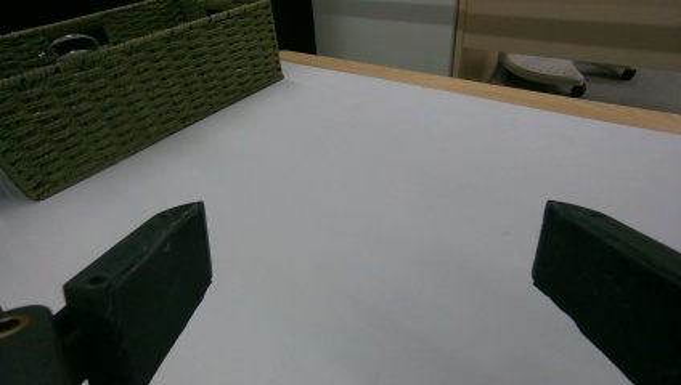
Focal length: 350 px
the spot at (341, 31) camera distance:
1703 millimeters
greater camera distance (the spot at (121, 89), the spot at (285, 193)):
The spot at (121, 89)
the spot at (285, 193) distance from the basket at (145, 79):
233 millimeters
Euclidean the spot at (98, 108)–the spot at (341, 31):
1521 millimeters
nearest pick (the basket at (145, 79), the spot at (468, 172)):
The spot at (468, 172)
